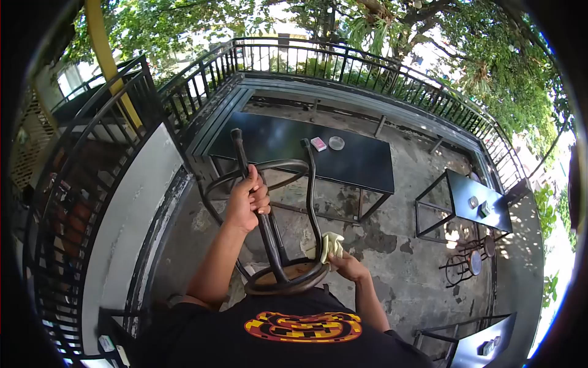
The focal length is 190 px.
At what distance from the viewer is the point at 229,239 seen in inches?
13.96

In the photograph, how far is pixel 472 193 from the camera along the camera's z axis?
1.201 m

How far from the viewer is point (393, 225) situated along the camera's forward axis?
163.0cm

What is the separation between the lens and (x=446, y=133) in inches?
71.15

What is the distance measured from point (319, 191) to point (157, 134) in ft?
4.945

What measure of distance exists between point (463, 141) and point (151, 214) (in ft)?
11.990

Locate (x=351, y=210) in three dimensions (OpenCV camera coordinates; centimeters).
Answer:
(51.8, 20.7, 168.5)

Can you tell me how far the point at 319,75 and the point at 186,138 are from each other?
5.753 feet

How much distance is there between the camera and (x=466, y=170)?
6.541 feet

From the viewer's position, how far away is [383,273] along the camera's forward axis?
1.394 metres

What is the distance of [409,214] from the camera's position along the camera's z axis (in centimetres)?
171.8

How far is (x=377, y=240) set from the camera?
1560mm

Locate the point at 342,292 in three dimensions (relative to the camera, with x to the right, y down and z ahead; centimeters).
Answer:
(38.5, 85.0, 132.9)

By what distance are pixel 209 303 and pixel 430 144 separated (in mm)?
3189

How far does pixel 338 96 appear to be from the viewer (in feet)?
7.132

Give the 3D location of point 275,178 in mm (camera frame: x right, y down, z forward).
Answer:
(-185, -83, 1753)

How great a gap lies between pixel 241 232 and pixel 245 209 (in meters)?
0.049

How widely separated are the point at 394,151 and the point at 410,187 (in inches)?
21.01
